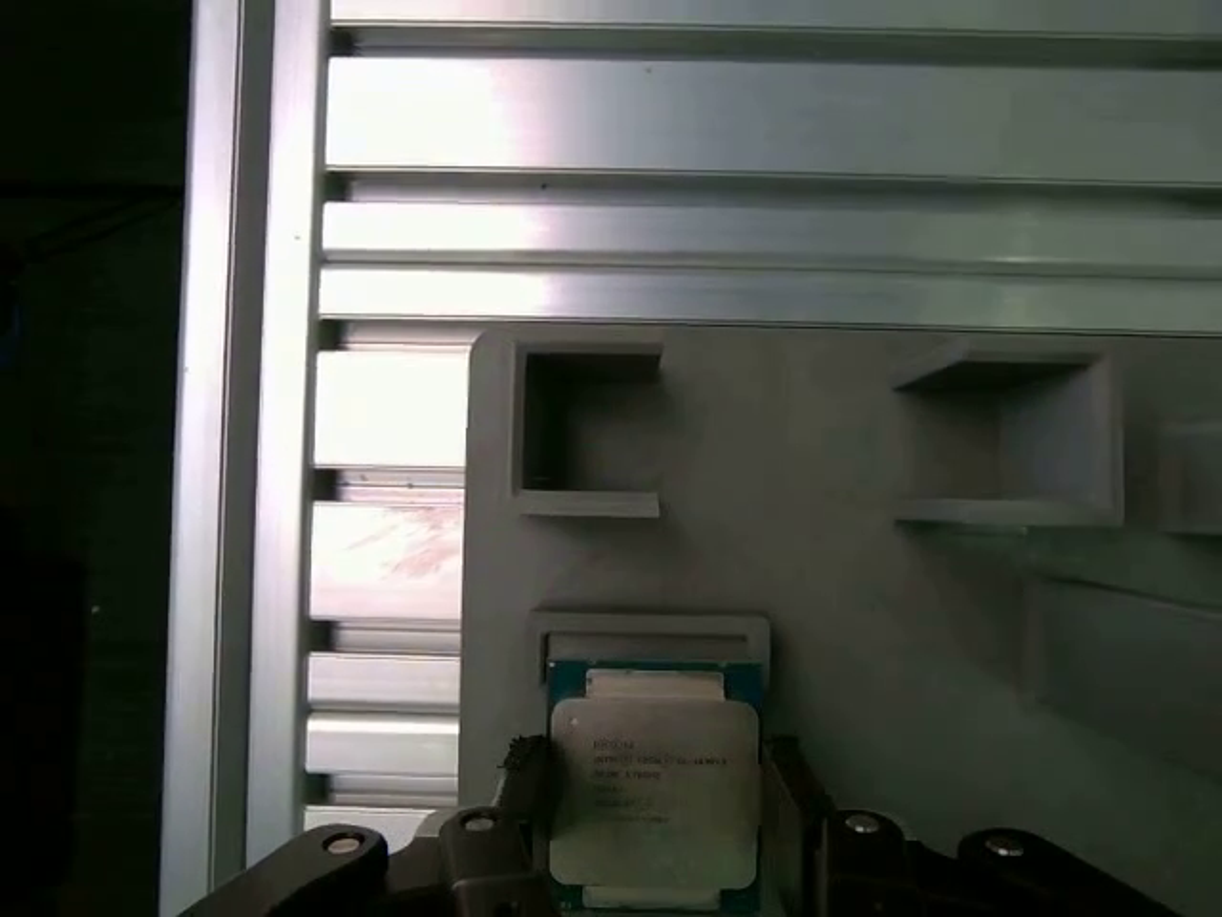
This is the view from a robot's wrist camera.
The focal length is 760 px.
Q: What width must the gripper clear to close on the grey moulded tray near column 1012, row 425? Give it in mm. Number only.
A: 49
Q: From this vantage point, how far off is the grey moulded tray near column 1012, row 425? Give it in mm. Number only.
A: 182
